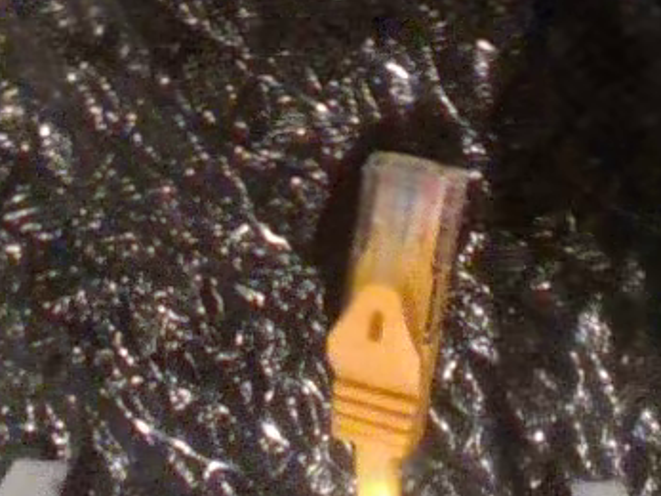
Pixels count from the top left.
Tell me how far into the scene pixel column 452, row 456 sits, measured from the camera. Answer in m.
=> Maybe 0.166 m.
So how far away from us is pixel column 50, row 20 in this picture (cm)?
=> I'd say 13.0 cm.
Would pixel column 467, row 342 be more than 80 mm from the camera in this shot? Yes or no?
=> yes
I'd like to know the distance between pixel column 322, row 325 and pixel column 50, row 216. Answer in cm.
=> roughly 3.8 cm
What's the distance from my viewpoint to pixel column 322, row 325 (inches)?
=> 6.0 in or so.
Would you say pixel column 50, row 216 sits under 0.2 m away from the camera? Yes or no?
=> yes
